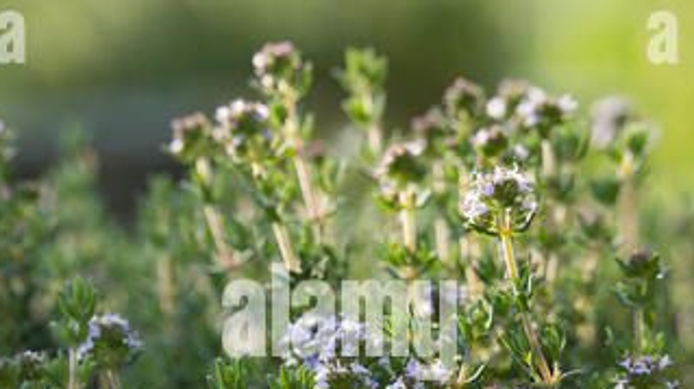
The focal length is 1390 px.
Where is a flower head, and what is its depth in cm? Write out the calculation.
Location: (645, 379)
Edges: (618, 377), (677, 385)
Size in pixels = √((677 - 618)² + (385 - 377)²) = 60 px
Physical size ≈ 1.3 cm
Depth = focal length · physical size / size in pixels = 1390 · 1.3 / 60 = 30.1 cm
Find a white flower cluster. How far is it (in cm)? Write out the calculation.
Location: (327, 340)
Edges: (279, 342), (381, 337)
Size in pixels = √((381 - 279)² + (342 - 337)²) = 102 px
Physical size ≈ 2.2 cm
Depth = focal length · physical size / size in pixels = 1390 · 2.2 / 102 = 30.0 cm
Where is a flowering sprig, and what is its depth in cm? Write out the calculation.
Location: (499, 201)
Edges: (462, 211), (534, 190)
Size in pixels = √((534 - 462)² + (211 - 190)²) = 75 px
Physical size ≈ 1.6 cm
Depth = focal length · physical size / size in pixels = 1390 · 1.6 / 75 = 29.7 cm
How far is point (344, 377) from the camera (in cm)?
29.3
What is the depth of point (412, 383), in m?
0.299
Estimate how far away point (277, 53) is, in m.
0.369
